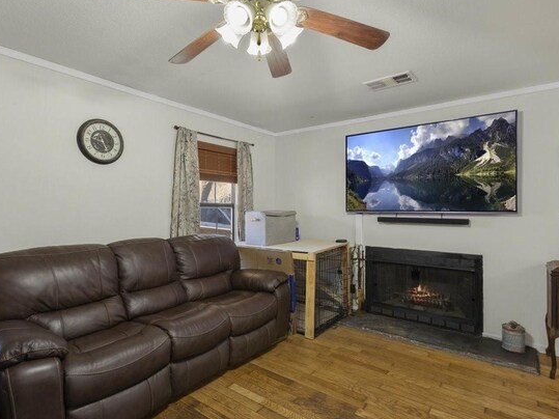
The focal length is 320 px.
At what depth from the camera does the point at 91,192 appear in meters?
2.77

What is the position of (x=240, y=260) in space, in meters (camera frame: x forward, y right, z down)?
(3.49, -0.43, 0.56)

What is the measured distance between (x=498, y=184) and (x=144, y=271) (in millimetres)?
3351

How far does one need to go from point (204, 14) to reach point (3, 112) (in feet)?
5.49

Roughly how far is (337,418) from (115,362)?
4.52ft

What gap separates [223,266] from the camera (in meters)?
3.19

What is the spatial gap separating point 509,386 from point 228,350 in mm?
2104

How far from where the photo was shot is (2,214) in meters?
2.26

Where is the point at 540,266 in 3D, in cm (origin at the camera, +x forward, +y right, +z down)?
(308, 241, 52)

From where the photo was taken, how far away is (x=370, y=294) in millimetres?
4000

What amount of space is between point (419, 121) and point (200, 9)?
2.75 m

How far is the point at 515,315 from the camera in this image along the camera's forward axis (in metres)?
3.20

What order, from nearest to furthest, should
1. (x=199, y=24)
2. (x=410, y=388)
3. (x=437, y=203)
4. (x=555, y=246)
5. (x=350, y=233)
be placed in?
(x=199, y=24) < (x=410, y=388) < (x=555, y=246) < (x=437, y=203) < (x=350, y=233)

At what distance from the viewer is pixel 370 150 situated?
12.9 ft

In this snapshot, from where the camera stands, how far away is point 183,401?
217cm

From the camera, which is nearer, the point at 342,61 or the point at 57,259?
the point at 57,259

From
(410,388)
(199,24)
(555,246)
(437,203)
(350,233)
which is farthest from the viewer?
(350,233)

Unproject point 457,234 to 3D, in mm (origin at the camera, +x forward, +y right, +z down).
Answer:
(3492, 1879, 268)

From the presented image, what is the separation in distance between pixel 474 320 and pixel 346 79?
2.72m

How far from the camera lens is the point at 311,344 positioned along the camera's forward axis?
311cm

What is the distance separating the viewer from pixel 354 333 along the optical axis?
3.42m

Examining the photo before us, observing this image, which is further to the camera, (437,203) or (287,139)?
(287,139)
